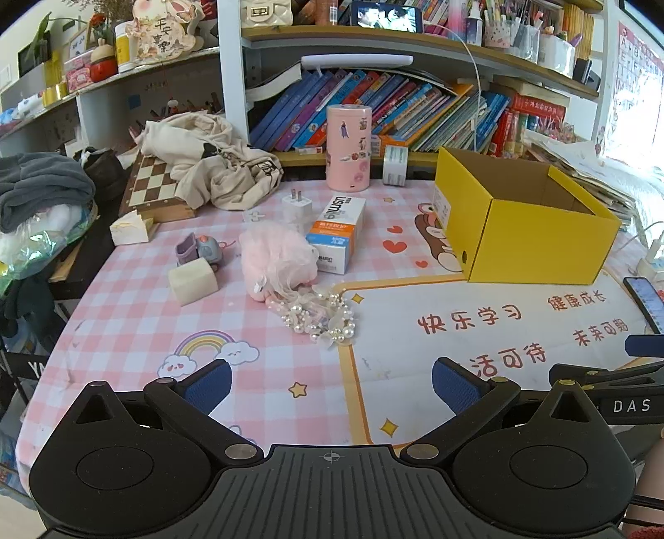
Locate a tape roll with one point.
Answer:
(395, 165)

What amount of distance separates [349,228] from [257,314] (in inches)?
6.31

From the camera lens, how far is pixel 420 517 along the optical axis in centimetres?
4.1

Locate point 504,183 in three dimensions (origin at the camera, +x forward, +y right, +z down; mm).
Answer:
(477, 307, -185)

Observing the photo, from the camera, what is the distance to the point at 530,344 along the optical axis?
294mm

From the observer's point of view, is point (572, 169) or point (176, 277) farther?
point (572, 169)

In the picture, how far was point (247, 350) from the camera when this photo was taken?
29.5 centimetres

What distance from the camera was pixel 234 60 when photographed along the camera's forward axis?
0.448 metres

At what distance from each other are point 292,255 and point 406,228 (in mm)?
235

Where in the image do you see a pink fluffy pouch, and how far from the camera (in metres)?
[276, 257], 0.306 metres

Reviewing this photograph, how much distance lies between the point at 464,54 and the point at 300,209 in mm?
575

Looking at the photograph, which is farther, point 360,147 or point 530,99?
point 530,99

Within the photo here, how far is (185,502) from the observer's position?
42mm

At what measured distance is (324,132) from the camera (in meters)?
0.646

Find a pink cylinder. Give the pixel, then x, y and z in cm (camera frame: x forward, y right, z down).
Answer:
[349, 149], at (52.6, 2.8, -24.9)

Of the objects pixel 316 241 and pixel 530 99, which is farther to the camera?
pixel 530 99

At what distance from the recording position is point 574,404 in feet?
0.223

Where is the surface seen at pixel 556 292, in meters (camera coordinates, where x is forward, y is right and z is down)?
(0.361, 0.319, 0.008)

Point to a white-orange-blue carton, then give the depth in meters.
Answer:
[338, 232], 0.386 meters

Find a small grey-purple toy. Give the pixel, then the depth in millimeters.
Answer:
(199, 250), 368 millimeters

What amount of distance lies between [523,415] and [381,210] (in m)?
0.474

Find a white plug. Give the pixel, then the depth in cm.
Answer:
[297, 206], 42.5 cm

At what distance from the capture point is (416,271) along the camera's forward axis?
0.392 metres
